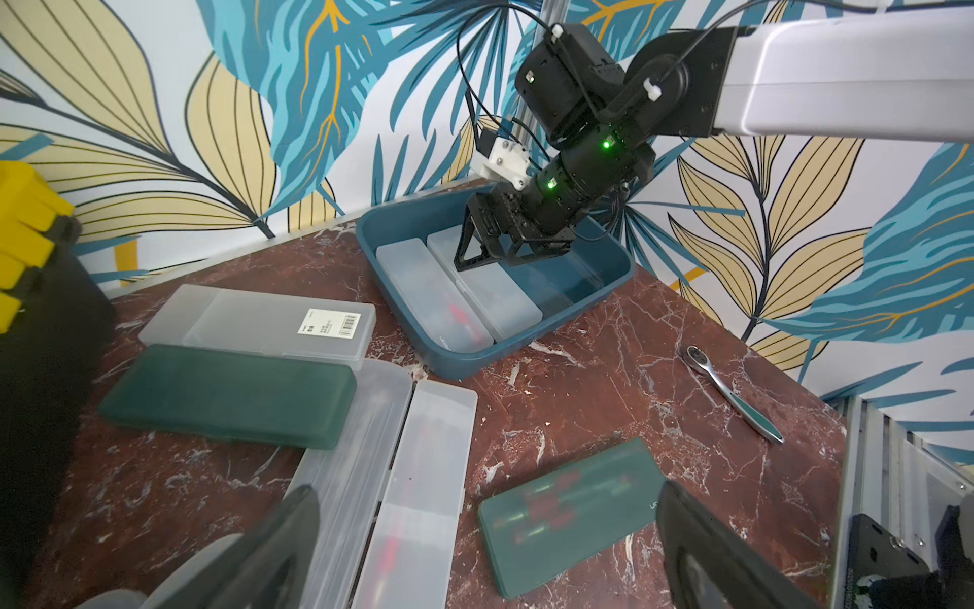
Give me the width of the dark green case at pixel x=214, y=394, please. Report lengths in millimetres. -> 75 mm
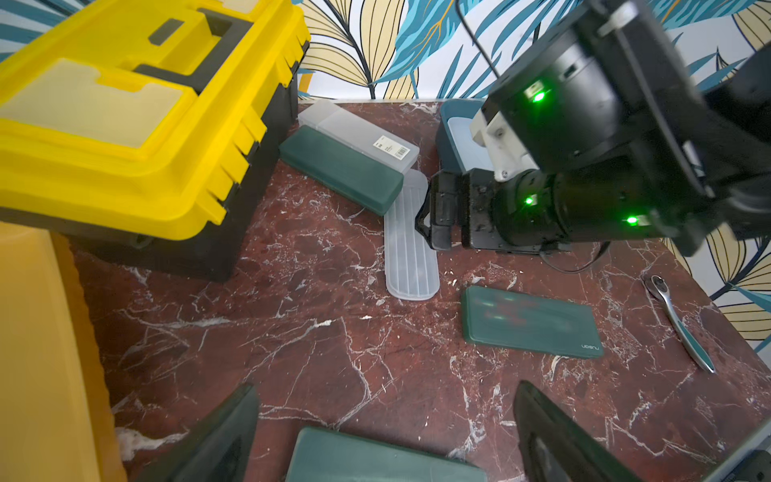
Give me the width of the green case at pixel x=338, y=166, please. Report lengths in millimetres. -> 75 mm
